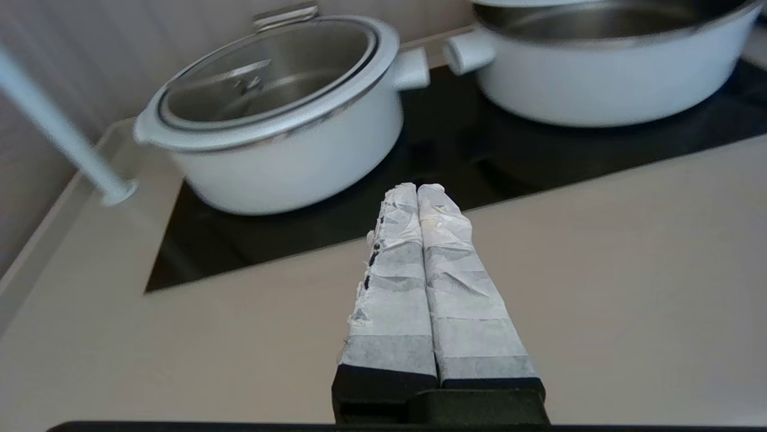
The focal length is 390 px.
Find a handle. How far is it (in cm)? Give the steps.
Location: (470, 51)
Opposite edges: (446, 59), (492, 43)
Span in pixels = √((492 - 446)² + (59 - 43)²) = 49 px
True span ≈ 6.3 cm
Distance from the camera = focal length · true span / span in pixels = 390 · 6.3 / 49 = 50.1 cm
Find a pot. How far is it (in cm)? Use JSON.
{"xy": [603, 63], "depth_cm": 41.8}
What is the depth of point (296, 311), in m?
0.39
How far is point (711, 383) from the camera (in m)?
0.27
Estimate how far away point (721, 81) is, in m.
0.46
